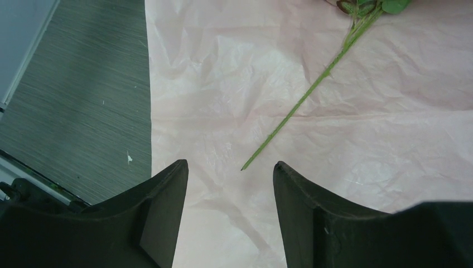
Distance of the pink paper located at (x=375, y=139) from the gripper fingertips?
0.257m
